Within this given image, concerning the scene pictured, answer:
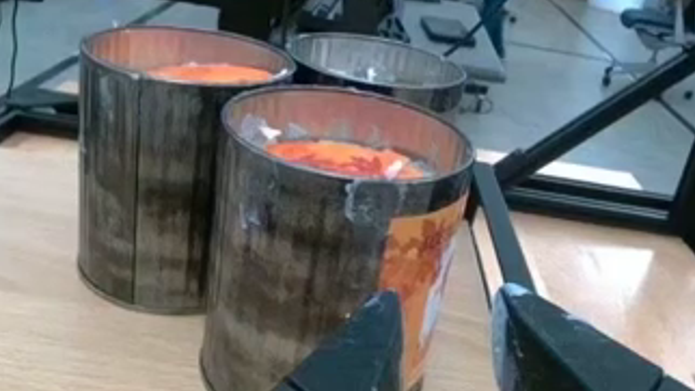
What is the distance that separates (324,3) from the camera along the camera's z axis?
3.644 ft

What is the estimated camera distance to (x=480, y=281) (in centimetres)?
30.9

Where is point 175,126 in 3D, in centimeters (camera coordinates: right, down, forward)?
(-5.4, -2.2, 22.4)

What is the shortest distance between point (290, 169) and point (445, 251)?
0.178 feet

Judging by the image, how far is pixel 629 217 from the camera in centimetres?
75.1

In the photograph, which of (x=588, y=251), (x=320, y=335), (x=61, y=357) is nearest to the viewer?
(x=320, y=335)

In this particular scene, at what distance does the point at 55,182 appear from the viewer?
1.087 ft

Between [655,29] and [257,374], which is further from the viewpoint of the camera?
[655,29]

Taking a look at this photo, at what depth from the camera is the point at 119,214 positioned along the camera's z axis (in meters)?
0.241

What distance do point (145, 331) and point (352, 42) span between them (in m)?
0.155

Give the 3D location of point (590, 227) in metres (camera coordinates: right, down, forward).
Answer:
(0.261, 0.034, 0.740)

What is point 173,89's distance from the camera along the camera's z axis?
0.220m

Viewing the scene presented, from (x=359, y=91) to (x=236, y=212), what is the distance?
0.070 metres

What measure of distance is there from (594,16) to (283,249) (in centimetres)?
541.5

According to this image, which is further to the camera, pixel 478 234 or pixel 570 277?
pixel 570 277

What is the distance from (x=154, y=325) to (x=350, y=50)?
0.146m

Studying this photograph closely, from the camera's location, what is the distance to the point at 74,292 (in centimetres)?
25.8

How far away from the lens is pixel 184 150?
0.227 m

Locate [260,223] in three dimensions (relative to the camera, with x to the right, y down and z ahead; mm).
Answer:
(-23, 7, 183)

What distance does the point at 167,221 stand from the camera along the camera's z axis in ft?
0.783

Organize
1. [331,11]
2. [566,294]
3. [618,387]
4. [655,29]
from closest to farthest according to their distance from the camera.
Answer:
[618,387]
[566,294]
[331,11]
[655,29]

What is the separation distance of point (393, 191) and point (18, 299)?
151 mm

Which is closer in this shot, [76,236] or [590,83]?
[76,236]
